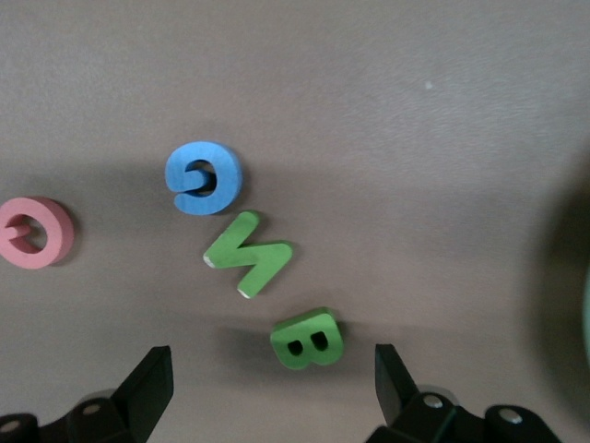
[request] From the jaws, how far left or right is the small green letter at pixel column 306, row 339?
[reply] right: 0.015 metres
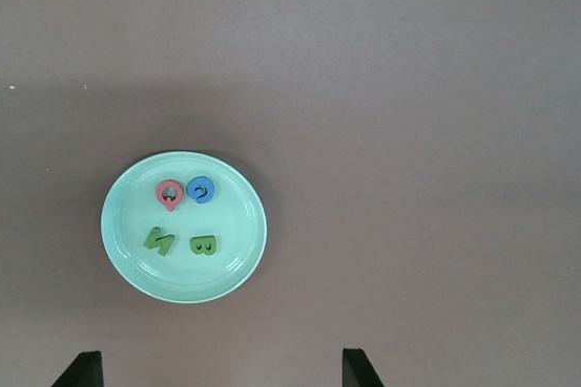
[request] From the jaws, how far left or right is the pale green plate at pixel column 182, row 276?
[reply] left: 0.073 metres
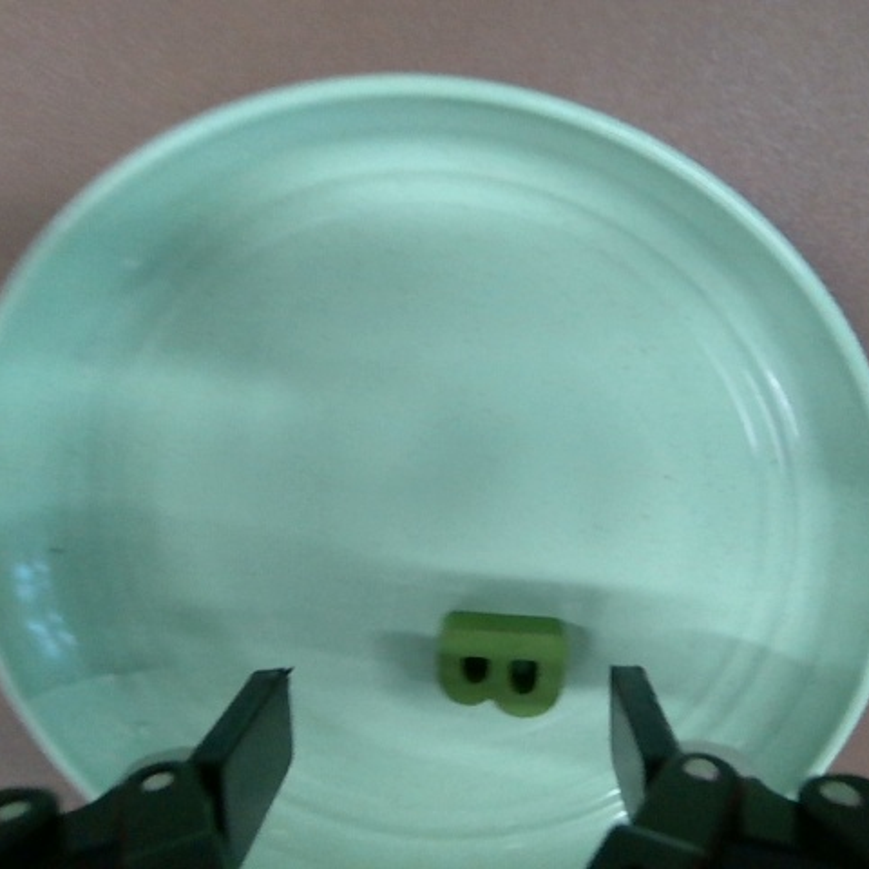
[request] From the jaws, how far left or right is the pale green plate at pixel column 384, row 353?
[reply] left: 0.013 metres
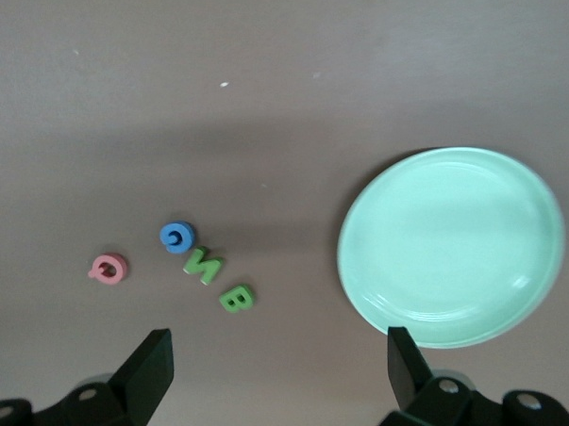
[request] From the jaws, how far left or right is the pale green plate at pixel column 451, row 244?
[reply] right: 0.154 metres
